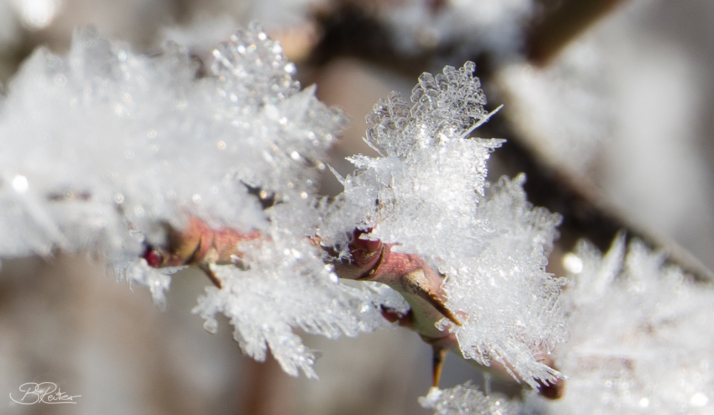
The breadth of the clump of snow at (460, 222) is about 2 cm.
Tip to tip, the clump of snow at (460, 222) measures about 3 cm.
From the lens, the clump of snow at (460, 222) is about 8 cm away.
